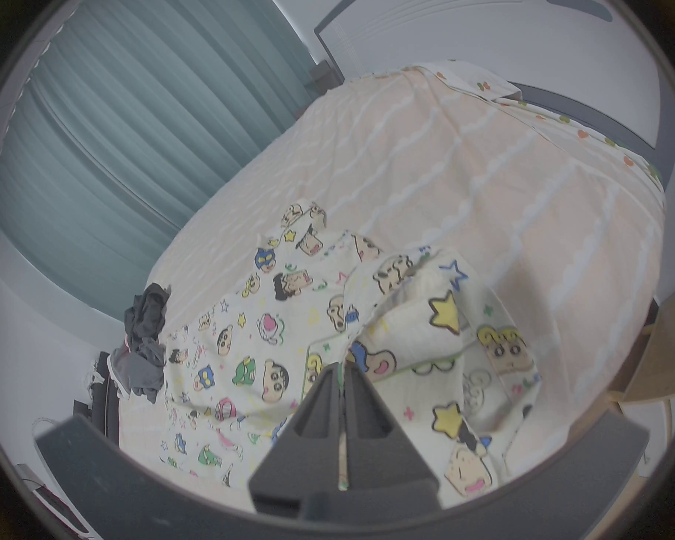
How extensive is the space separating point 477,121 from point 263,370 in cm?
48.3

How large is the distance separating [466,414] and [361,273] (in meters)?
0.163

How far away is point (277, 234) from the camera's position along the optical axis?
33.2 centimetres

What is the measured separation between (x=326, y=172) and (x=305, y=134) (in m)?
0.326

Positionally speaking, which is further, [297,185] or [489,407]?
[297,185]

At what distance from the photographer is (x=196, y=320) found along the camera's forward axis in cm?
34.5

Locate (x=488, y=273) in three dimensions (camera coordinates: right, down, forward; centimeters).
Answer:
(14.6, 0.4, 15.6)

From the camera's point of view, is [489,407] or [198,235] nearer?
[489,407]

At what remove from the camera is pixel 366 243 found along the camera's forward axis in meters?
0.234

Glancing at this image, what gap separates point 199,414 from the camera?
0.220 meters

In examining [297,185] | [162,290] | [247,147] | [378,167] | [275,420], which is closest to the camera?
[275,420]

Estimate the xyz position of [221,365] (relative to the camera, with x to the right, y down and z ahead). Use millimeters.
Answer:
(-184, 152, 258)

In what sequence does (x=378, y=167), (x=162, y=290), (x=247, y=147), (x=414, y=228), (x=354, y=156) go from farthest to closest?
(x=247, y=147)
(x=162, y=290)
(x=354, y=156)
(x=378, y=167)
(x=414, y=228)

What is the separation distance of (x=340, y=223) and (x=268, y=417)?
27.4cm

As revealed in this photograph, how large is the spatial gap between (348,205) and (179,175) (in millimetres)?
1580

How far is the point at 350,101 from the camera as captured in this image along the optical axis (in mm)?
377

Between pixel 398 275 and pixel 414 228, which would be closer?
pixel 398 275

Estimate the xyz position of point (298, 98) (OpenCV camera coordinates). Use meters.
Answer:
(-0.297, -1.310, 1.139)

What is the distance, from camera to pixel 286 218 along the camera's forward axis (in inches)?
13.28

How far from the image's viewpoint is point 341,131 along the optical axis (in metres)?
0.388

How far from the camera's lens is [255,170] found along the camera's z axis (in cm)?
77.0

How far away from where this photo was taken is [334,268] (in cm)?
23.8

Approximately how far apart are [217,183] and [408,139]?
1552 millimetres
